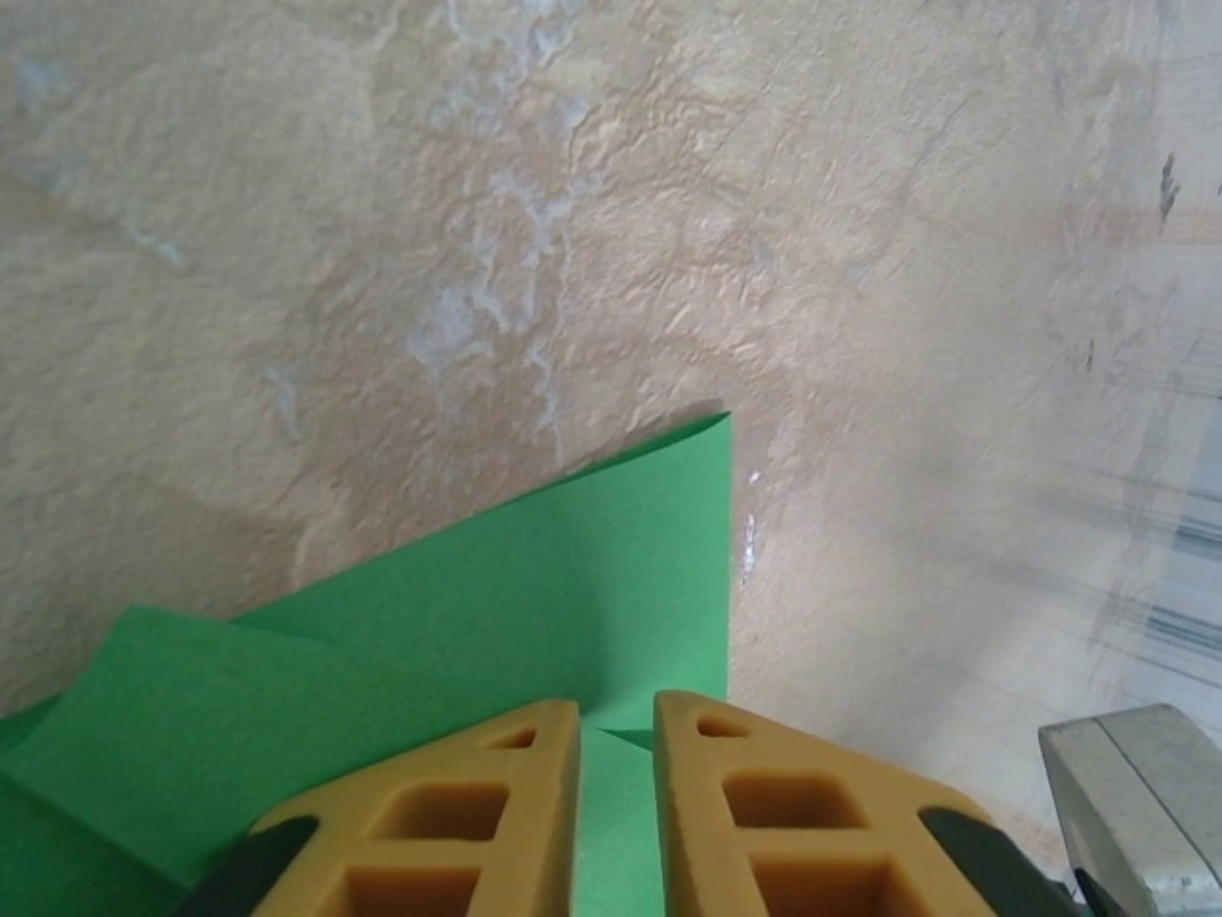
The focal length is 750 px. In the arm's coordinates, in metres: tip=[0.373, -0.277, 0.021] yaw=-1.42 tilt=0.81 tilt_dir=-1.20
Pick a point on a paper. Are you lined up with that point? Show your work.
Paper: pixel (478, 591)
Going straight down, the gripper lands at: (593, 715)
Error right in the image ≈ -0.017 m
Error up in the image ≈ 0.024 m
Image right, in the arm's axes = (cos(yaw), sin(yaw)) = (cos(-1.42), sin(-1.42)) = (0.150, -0.989)
Image up, in the arm's axes = (-sin(yaw), cos(yaw)) = (0.989, 0.150)
Move = error right × image right + error up × image up = -0.017 × (0.150, -0.989) + 0.024 × (0.989, 0.150) = (0.021, 0.020) m
New position = tip + move = (0.373, -0.277) + (0.021, 0.020) = (0.394, -0.257) m
Length of the move = √(0.021² + 0.020²) = 0.029 m
Lined up (within 0.02 m)? 0.029 ≥ 0.02, so no
